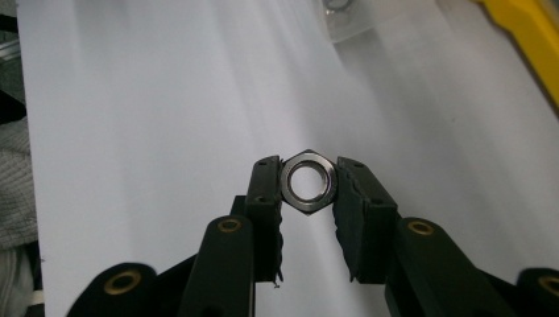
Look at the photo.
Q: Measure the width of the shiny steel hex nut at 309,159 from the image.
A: 2.1 cm
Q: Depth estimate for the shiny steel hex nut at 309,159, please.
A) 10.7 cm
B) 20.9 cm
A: A)
